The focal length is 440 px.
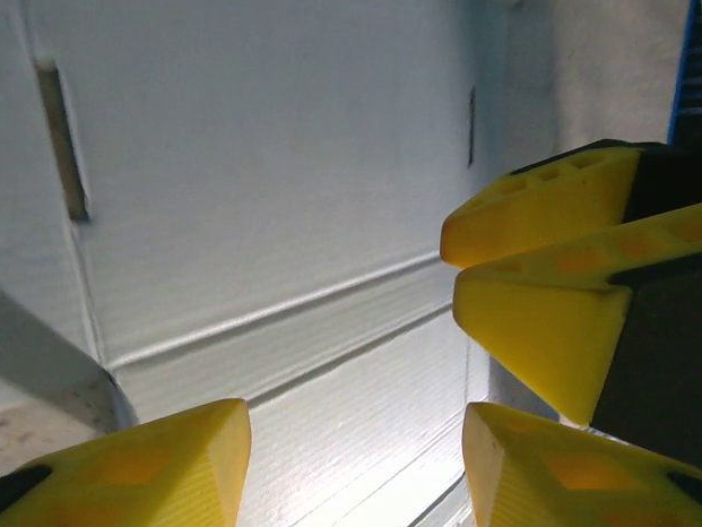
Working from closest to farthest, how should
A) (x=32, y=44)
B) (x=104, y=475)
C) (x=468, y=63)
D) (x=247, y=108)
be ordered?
(x=104, y=475)
(x=32, y=44)
(x=247, y=108)
(x=468, y=63)

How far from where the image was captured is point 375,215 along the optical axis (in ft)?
0.66

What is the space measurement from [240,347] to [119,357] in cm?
4.2

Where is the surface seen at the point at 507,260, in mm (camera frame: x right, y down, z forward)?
(38, -1, 108)

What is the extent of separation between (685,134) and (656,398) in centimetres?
64.6

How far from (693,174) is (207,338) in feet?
0.54

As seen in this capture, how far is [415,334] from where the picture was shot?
9.34 inches

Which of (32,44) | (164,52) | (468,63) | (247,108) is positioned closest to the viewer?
(32,44)

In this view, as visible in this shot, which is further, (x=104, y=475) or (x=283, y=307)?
(x=283, y=307)

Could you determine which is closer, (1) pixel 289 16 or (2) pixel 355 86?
(1) pixel 289 16

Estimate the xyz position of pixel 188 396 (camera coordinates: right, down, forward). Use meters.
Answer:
(-0.056, 0.046, 0.151)

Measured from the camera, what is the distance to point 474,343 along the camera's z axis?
0.928 ft

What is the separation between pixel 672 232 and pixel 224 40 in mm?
135

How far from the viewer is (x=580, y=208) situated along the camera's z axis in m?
0.14

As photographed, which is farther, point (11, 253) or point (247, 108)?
point (247, 108)

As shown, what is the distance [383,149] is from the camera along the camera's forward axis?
19.7 centimetres

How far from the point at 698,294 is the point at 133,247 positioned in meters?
0.14

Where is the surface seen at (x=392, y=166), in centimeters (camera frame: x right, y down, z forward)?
(1.9, -4.5, 20.3)

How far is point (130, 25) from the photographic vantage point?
0.12m

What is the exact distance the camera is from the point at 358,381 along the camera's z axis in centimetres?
21.2

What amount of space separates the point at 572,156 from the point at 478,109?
0.11 metres

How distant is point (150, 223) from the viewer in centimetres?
13.3

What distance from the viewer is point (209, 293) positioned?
0.15 metres
